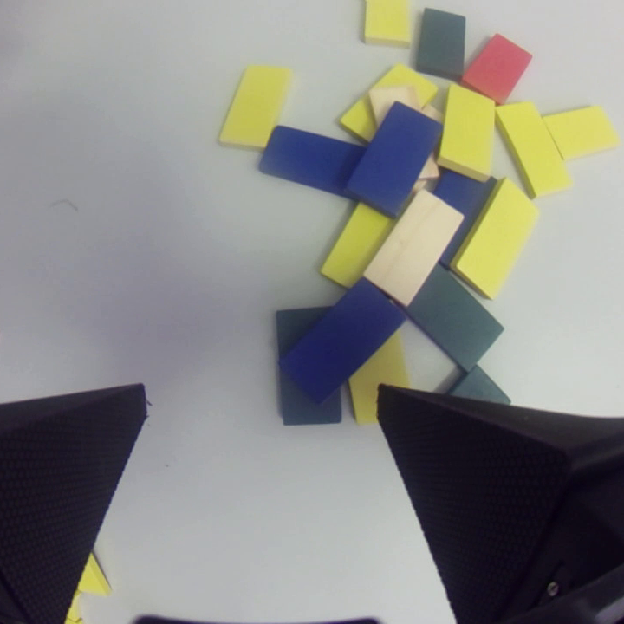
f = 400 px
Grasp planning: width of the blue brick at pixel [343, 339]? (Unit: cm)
2.1 cm
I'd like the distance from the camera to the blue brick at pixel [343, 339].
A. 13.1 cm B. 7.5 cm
A.
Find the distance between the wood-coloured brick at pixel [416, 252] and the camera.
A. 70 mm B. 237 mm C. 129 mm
C.
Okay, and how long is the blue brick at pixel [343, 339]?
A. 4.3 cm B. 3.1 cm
A.
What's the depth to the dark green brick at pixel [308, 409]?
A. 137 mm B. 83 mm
A.
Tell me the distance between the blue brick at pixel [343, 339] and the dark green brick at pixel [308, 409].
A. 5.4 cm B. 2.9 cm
B.
